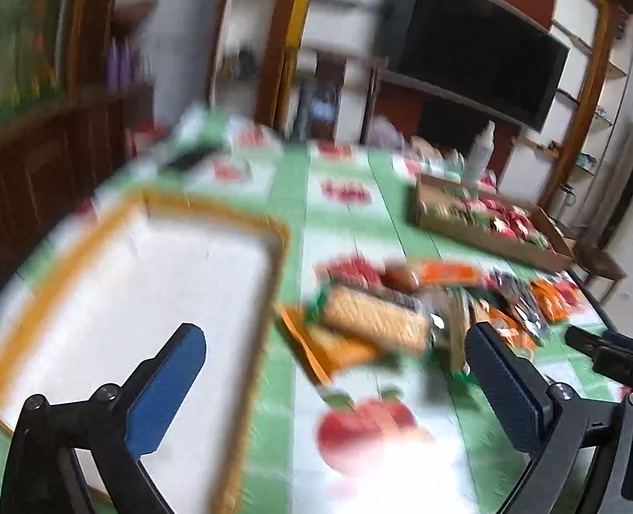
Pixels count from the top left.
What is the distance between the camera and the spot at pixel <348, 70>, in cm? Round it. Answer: 145 centimetres
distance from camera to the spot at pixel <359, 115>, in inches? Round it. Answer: 63 inches
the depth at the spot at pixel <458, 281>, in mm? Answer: 323 millimetres
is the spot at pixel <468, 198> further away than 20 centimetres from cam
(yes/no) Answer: yes
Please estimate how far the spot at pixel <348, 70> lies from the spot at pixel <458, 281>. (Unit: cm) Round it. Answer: 152 centimetres
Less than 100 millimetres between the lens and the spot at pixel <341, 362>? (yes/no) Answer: no
